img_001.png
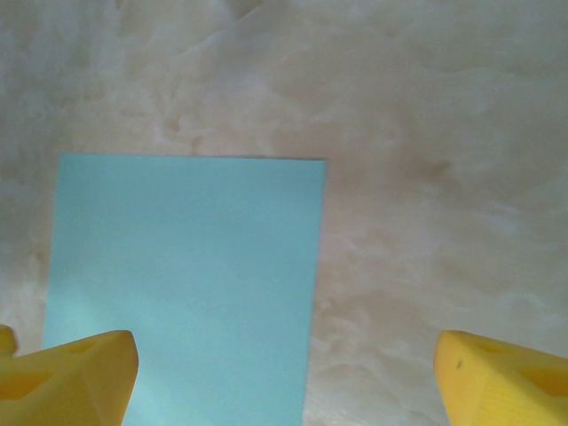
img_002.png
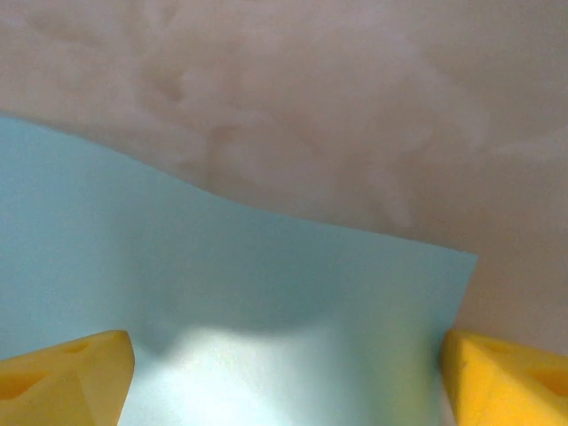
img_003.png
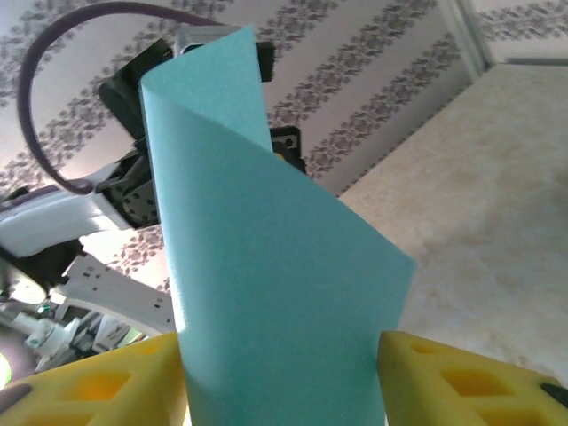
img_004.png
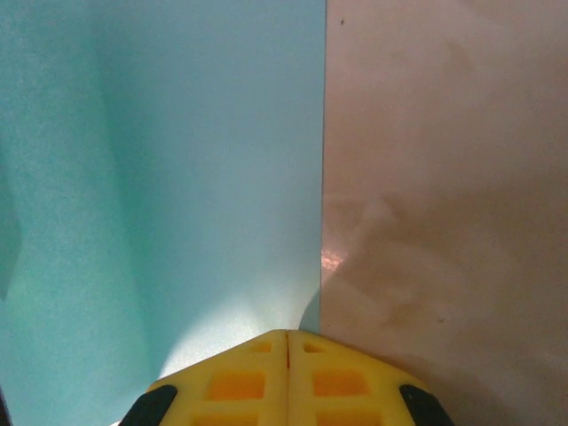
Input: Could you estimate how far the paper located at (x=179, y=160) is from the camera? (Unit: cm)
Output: 10.1
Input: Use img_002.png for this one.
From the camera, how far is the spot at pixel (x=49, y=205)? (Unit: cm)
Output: 10.5
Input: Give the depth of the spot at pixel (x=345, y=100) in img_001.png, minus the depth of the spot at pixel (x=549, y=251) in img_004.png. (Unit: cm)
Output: 12.9
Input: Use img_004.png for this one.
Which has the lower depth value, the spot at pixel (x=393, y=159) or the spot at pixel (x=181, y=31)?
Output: spot at pixel (x=393, y=159)
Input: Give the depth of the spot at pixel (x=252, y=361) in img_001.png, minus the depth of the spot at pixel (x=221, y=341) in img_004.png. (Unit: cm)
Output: 8.0
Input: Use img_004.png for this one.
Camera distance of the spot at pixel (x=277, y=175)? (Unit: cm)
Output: 8.1
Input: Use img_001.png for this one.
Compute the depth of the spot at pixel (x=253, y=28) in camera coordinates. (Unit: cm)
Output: 20.0
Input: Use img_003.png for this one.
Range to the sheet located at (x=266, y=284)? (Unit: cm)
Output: 7.6
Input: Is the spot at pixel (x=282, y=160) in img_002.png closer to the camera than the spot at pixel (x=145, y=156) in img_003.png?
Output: yes
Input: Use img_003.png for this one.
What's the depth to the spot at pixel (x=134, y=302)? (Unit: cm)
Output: 47.6
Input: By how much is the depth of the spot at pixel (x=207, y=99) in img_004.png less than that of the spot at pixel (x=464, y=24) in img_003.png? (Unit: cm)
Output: 65.6
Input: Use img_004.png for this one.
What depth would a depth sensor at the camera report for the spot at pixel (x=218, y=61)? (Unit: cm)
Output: 8.3
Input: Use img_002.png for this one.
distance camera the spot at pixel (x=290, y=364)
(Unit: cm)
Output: 10.1
